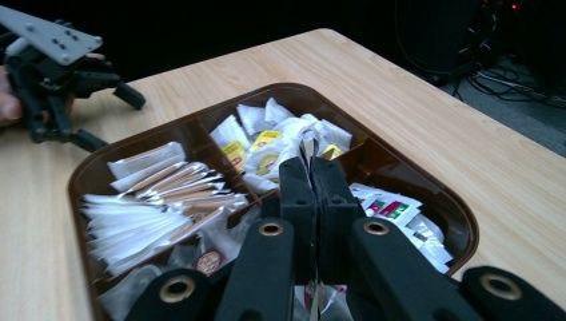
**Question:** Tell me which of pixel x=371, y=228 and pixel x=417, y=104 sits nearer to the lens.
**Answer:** pixel x=371, y=228

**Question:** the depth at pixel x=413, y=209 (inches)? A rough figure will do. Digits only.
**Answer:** 9

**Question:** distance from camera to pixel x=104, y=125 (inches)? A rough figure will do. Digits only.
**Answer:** 15

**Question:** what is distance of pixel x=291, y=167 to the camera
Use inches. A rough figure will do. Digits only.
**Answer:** 4

